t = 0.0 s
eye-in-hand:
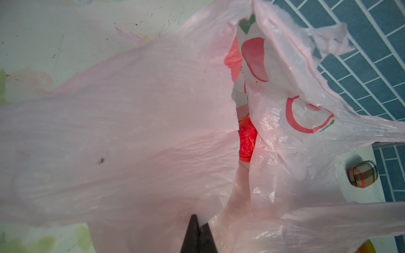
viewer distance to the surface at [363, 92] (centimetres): 50.9
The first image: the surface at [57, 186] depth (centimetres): 14.6
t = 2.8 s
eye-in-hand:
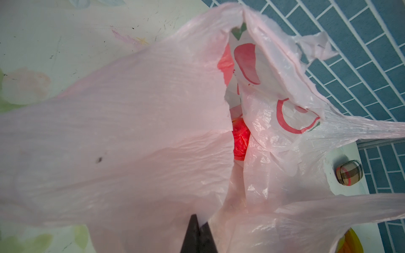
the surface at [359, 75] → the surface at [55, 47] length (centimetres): 77.0
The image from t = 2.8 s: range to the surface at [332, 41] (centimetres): 40.7
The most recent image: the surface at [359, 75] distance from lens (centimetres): 46.3
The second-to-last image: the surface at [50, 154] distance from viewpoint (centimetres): 15.1
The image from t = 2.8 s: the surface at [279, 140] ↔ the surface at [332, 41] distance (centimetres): 41.8
